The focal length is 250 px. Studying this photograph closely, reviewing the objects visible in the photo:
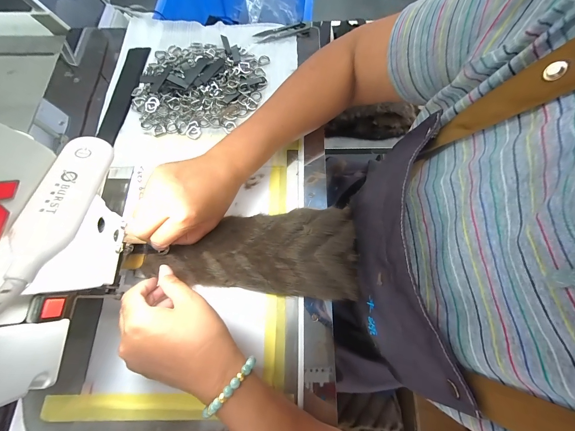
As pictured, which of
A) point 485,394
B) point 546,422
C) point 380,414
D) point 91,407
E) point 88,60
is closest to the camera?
point 546,422

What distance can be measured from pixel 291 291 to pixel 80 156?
0.766 ft

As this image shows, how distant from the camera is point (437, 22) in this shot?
219 mm

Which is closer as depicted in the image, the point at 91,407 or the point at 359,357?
the point at 91,407

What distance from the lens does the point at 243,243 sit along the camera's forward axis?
0.312 m

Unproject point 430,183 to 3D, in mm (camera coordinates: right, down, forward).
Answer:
(123, -28, 211)

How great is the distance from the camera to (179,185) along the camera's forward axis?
0.825 ft

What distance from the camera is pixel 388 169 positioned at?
0.249 m

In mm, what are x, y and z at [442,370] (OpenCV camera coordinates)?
(117, 118, 186)

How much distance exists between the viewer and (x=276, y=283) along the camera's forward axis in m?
0.292

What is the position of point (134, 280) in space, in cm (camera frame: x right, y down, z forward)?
(-19.3, 8.2, 30.9)

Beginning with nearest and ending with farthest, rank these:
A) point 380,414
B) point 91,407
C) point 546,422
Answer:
point 546,422 < point 91,407 < point 380,414

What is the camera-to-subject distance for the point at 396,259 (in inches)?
8.25

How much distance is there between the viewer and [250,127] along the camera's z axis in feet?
0.977

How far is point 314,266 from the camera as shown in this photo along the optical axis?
0.992 ft

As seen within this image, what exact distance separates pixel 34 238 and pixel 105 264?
98mm

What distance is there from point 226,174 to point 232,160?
1.9 cm

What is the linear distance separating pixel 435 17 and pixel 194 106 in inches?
12.70

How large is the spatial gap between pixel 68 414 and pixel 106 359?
57 millimetres

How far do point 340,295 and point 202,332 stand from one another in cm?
16.2

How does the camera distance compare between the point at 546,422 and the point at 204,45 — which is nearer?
the point at 546,422

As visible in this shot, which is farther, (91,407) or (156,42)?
(156,42)

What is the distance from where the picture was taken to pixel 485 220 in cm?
17.6
